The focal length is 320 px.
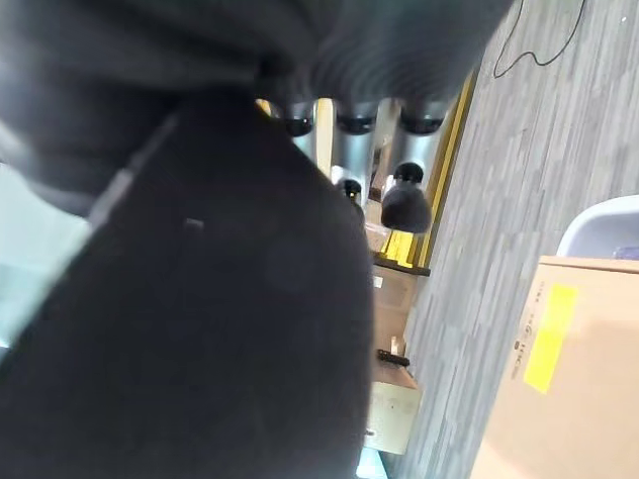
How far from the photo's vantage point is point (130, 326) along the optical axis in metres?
0.052

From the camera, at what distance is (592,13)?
44.32 inches

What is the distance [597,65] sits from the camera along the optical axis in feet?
3.459

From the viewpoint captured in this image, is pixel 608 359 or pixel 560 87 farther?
pixel 560 87

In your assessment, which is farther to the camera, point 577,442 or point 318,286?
point 577,442

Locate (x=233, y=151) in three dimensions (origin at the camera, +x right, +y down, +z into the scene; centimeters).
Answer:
(-1.9, -1.9, 6.9)

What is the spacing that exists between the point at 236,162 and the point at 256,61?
0.070ft

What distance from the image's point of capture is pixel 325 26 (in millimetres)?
74

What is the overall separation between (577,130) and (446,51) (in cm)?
129.0

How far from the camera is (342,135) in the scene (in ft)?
0.458

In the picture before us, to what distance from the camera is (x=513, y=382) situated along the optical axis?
0.330 m

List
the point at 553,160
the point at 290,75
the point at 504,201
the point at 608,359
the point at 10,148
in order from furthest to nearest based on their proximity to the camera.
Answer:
the point at 504,201 → the point at 553,160 → the point at 608,359 → the point at 290,75 → the point at 10,148

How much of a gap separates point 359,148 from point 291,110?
0.041 m

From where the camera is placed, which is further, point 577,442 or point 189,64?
point 577,442

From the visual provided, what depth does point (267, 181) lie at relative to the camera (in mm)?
71

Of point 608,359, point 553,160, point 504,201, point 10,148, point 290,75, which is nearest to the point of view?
point 10,148

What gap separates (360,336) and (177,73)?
2.77 inches

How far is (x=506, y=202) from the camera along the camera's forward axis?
1.340 m

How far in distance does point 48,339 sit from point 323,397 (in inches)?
2.00

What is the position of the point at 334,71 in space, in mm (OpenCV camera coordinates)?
(4, -47, 92)

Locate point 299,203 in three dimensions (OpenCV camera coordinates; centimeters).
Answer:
(-0.5, -0.8, 7.5)

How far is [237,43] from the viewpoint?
63mm

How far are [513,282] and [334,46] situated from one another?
4.279 feet
